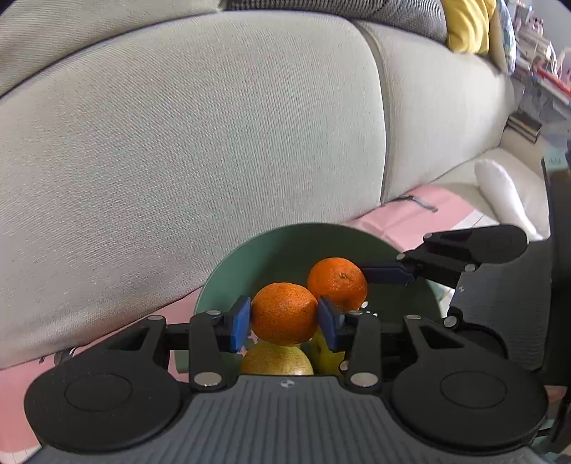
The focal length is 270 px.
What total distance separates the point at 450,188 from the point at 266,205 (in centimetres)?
39.2

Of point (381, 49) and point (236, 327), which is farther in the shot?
point (381, 49)

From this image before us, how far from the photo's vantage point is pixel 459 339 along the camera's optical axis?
7.2cm

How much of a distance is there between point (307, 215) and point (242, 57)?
21.7 cm

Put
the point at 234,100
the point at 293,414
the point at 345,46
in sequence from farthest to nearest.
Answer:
the point at 345,46
the point at 234,100
the point at 293,414

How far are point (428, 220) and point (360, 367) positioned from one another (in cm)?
37.9

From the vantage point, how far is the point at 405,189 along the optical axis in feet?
1.527

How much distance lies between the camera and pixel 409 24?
0.335 m

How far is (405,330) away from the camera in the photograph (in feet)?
0.288

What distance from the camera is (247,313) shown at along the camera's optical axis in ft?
0.422

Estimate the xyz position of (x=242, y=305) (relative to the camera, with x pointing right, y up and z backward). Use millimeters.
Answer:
(-22, -34, -128)

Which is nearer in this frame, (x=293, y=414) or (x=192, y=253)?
(x=293, y=414)

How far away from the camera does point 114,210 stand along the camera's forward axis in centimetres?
21.7

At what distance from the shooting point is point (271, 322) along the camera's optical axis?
0.456 feet

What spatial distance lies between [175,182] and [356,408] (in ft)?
0.813

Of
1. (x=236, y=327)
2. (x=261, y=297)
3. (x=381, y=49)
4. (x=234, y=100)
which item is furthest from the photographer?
(x=381, y=49)

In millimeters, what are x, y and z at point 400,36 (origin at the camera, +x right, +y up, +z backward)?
(201, 355, -339)

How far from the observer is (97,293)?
234 millimetres

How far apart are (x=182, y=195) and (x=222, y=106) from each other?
99mm

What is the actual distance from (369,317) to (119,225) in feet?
0.786

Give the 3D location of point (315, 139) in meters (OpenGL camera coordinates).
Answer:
(0.034, 0.119, -0.309)

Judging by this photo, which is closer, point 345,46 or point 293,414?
point 293,414

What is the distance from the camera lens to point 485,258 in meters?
0.129
